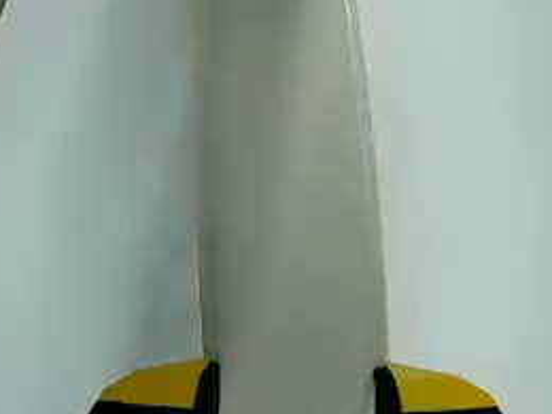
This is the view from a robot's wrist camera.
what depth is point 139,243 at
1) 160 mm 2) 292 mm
1)

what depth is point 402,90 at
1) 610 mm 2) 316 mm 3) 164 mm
3)

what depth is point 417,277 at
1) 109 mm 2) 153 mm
2)

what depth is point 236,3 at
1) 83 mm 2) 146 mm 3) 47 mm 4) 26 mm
2)

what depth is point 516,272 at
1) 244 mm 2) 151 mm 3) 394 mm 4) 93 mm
2)

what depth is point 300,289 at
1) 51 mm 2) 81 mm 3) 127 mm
3)

